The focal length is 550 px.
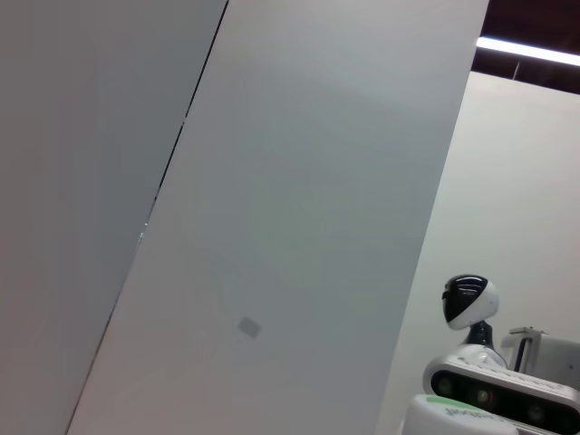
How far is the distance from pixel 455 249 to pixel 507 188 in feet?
1.333

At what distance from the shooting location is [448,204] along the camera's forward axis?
8.656ft

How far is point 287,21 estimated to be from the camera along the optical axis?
0.881m

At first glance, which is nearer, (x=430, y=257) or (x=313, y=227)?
(x=313, y=227)

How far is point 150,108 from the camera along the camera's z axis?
29.17 inches

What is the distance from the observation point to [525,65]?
4.081 meters

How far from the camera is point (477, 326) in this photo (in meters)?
1.966

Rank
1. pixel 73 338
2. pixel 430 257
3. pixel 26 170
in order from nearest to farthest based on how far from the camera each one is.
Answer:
pixel 26 170 < pixel 73 338 < pixel 430 257

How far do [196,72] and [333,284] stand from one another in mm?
382

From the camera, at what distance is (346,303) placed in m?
0.777

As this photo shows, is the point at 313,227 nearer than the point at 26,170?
No

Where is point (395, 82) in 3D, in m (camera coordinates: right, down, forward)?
(0.170, -0.211, 0.847)

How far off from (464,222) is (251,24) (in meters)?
1.976

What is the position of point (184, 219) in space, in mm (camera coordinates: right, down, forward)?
(-147, -1, 815)

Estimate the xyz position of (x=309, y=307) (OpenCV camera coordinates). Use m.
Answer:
(0.036, 0.124, 0.778)

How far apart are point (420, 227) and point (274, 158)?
0.237 metres

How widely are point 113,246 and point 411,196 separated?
0.425 meters

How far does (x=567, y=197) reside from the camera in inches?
104.45

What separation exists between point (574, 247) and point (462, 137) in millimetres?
728

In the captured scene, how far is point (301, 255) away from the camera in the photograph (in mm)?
795

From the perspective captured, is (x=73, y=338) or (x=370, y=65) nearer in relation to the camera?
(x=73, y=338)

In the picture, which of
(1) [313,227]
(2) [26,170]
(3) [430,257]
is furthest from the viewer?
(3) [430,257]

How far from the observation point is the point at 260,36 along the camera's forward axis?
876 mm
